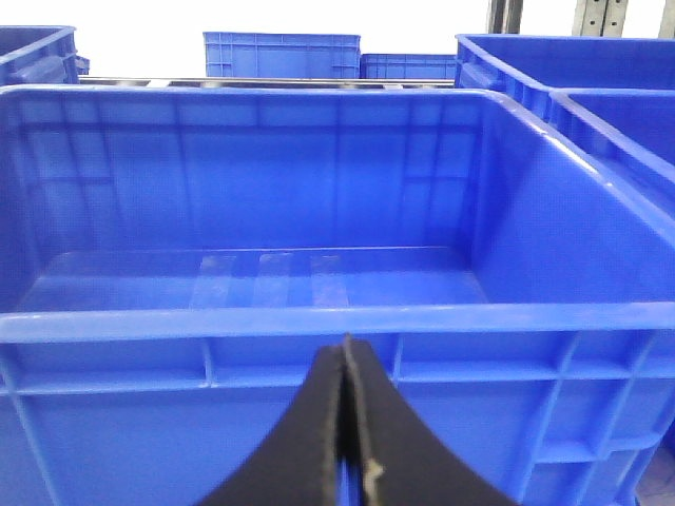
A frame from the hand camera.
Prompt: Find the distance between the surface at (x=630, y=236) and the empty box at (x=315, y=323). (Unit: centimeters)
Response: 18.4

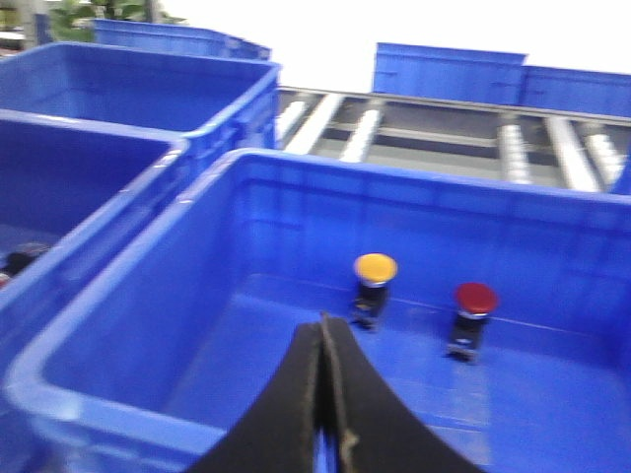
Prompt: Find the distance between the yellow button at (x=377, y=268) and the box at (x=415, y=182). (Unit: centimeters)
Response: 9.3

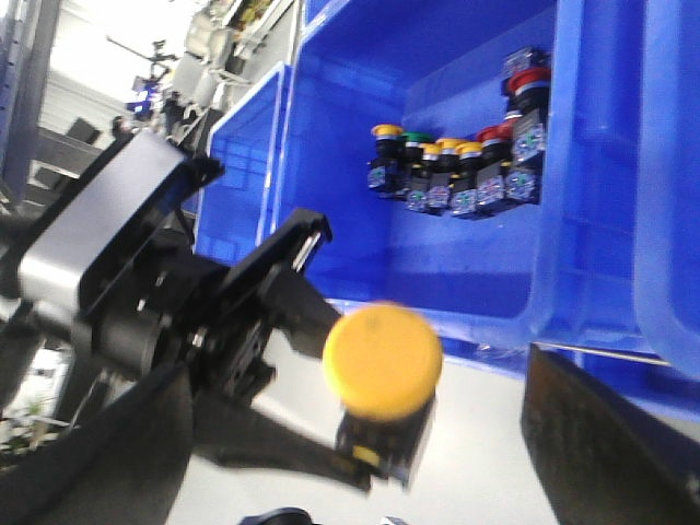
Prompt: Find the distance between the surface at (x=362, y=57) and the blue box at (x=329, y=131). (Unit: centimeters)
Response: 9.6

